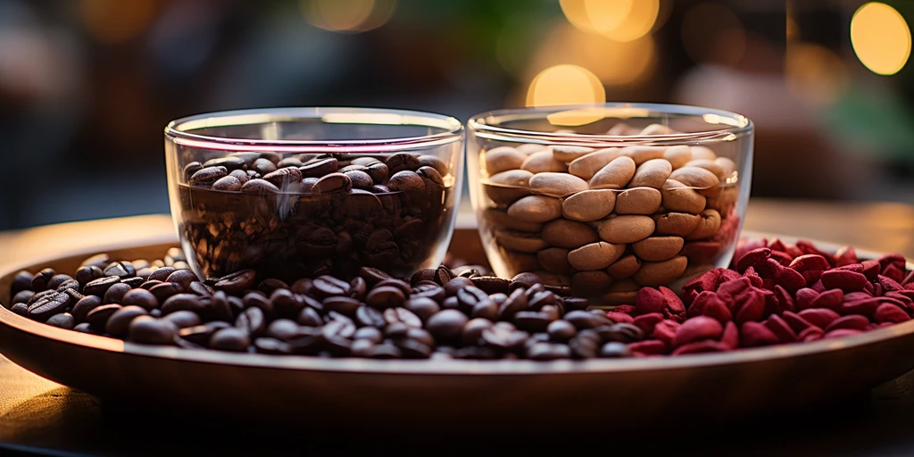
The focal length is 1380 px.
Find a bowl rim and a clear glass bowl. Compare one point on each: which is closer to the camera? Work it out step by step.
Bowl rim: pixel (320, 115), depth ≈ 46.5 cm
Clear glass bowl: pixel (312, 190), depth ≈ 38.5 cm
Compare the depths: 38.5 < 46.5
Closer to the camera: clear glass bowl
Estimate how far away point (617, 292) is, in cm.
40.5
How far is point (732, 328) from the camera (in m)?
0.348
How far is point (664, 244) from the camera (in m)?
0.399
